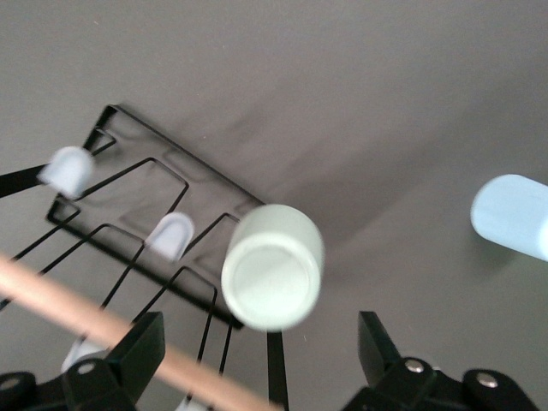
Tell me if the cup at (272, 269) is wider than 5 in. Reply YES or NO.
NO
